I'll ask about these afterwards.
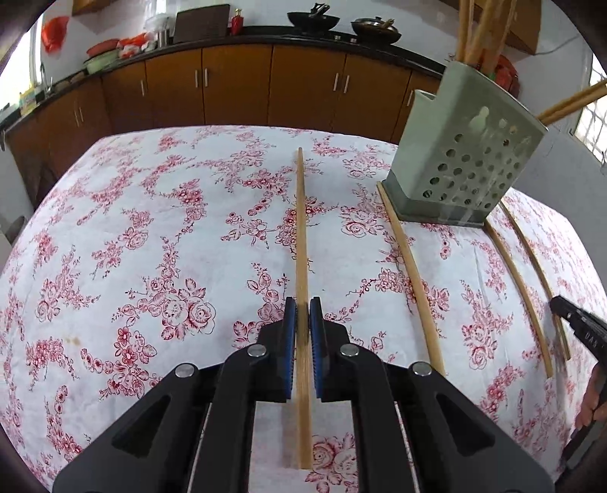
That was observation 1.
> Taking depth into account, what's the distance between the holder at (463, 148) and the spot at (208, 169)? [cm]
About 22 cm.
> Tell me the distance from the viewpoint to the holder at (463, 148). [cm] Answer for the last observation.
Maybe 13 cm.
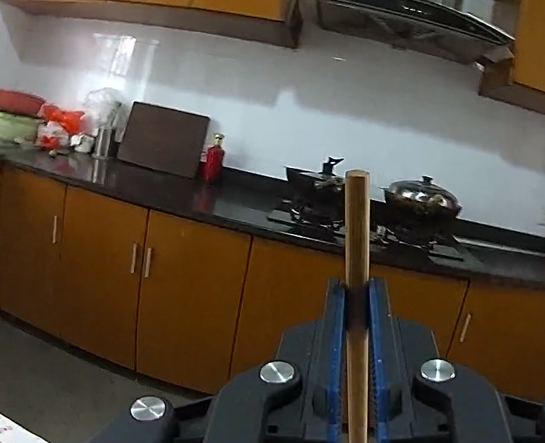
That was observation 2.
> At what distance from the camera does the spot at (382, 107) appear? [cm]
181 cm or so.
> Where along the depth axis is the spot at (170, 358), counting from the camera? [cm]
Around 152 cm.
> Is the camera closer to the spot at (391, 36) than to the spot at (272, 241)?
No.
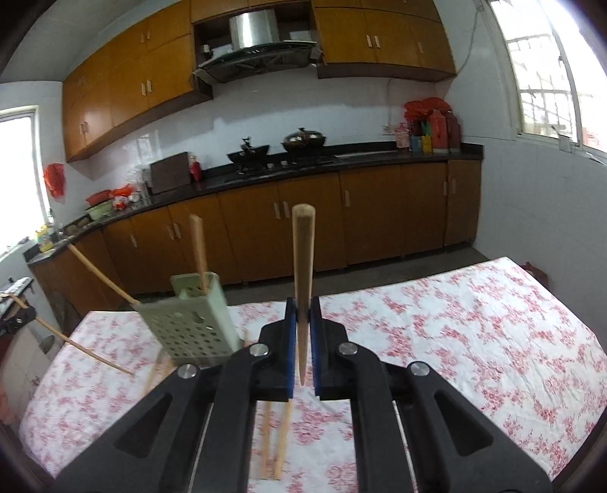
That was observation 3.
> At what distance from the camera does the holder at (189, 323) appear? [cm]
Looks like 28 cm.
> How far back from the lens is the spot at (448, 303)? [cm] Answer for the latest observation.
The depth is 37 cm.
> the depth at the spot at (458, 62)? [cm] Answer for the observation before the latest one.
It's 172 cm away.
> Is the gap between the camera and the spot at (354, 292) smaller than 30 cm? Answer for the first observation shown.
Yes.
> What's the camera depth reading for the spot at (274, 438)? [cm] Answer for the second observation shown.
I'd say 7 cm.
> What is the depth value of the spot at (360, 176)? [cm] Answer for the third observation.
About 135 cm.
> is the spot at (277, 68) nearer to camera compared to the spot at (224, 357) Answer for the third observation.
No.
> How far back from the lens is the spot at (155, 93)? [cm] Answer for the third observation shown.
117 cm, roughly.
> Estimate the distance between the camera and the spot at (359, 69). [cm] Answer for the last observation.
Approximately 134 cm.
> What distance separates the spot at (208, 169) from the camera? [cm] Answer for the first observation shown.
Somewhere near 20 cm.
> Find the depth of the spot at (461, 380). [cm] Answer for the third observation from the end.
Around 11 cm.
